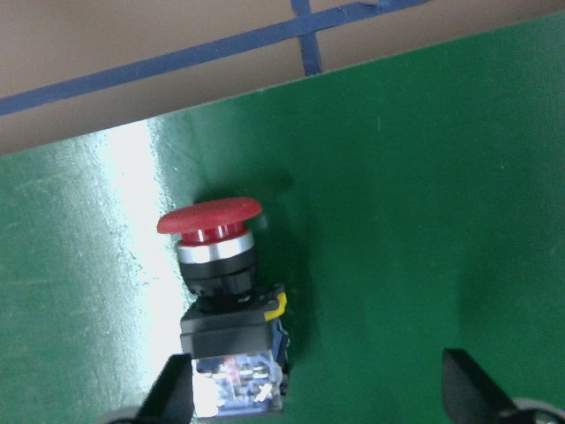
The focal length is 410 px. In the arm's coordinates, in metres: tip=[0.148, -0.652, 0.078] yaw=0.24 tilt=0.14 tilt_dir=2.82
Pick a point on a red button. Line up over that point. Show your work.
Red button: pixel (207, 223)
Where the gripper would land: (315, 348)
Offset right in the image ≈ -0.036 m
Offset up in the image ≈ 0.055 m
Image right, in the arm's axes = (cos(yaw), sin(yaw)) = (cos(0.24), sin(0.24)) = (0.971, 0.238)
Image up, in the arm's axes = (-sin(yaw), cos(yaw)) = (-0.238, 0.971)
Move = offset right * image right + offset up * image up = -0.036 * (0.971, 0.238) + 0.055 * (-0.238, 0.971) = (-0.048, 0.045) m
New position = tip + move = (0.148, -0.652) + (-0.048, 0.045) = (0.100, -0.607) m
Distance to move = sqrt((-0.048)^2 + 0.045^2) = 0.066 m
Lined up to begin with (within 0.02 m)? 0.066 >= 0.02, so no
